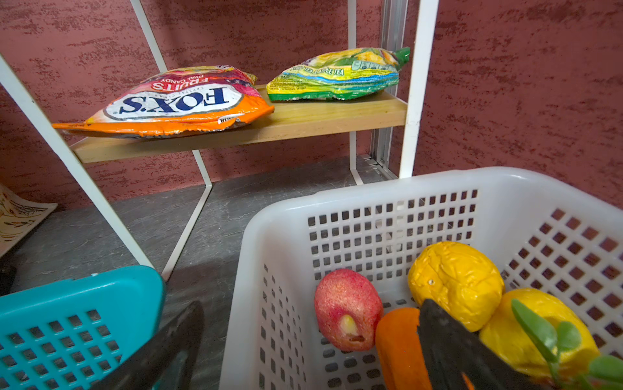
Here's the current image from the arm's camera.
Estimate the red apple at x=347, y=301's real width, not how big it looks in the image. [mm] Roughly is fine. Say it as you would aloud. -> Fifty-three millimetres
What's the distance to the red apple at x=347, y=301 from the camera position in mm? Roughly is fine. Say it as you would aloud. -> One hundred sixty-six millimetres
